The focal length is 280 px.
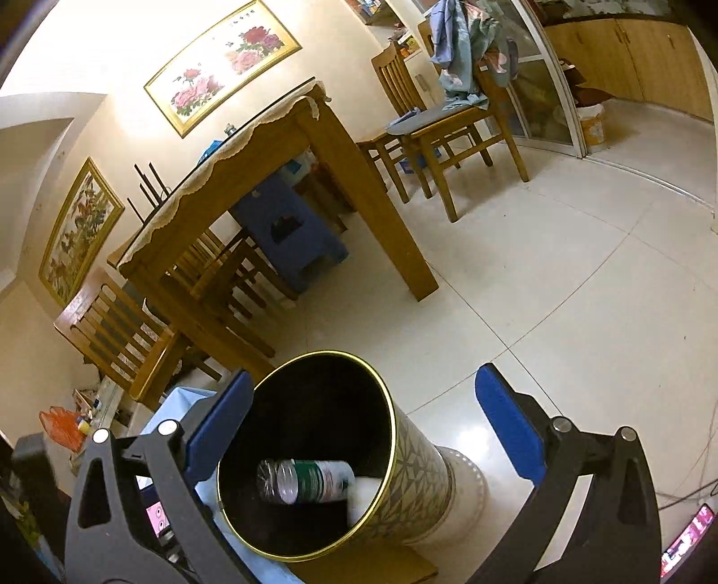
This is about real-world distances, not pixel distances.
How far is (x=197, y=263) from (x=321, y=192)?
93.2 cm

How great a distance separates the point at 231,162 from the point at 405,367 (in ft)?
2.463

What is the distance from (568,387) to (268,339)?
1.304 m

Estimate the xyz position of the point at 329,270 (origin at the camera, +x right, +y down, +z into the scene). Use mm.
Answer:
(-177, -102, 1503)

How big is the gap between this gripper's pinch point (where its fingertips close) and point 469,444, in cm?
55.5

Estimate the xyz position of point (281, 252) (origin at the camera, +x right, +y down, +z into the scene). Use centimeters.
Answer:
(-40.8, -18.3, 135.6)

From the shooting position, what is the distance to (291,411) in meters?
0.345

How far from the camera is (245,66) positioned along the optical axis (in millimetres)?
1480

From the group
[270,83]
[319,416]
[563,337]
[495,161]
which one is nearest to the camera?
[319,416]

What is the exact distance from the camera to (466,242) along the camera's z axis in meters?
1.004

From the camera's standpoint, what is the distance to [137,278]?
67.5cm

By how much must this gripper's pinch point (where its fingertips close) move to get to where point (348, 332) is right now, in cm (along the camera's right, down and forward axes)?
(-5.3, 13.0, 91.8)

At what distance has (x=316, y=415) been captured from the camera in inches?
13.77

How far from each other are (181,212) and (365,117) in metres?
1.796

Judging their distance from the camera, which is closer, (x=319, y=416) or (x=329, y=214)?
(x=319, y=416)

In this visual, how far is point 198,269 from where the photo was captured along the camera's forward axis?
1402 mm

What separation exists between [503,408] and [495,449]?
0.558 m

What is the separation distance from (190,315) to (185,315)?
22 mm

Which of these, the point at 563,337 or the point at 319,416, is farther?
the point at 563,337

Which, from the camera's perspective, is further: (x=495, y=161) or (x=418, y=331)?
(x=495, y=161)

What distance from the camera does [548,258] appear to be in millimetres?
711

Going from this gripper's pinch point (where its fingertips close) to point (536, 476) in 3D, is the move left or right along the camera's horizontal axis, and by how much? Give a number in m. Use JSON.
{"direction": "right", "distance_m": 0.048}

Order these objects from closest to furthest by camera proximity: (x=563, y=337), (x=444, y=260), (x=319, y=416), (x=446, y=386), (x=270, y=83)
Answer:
(x=319, y=416), (x=563, y=337), (x=446, y=386), (x=444, y=260), (x=270, y=83)

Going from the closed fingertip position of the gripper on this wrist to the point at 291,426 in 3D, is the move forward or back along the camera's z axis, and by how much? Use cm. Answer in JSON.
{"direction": "forward", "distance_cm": 21.7}

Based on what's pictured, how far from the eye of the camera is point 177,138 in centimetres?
160.7

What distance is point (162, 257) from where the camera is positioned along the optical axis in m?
0.679

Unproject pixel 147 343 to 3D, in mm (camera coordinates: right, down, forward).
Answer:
(-1079, 277, 1059)
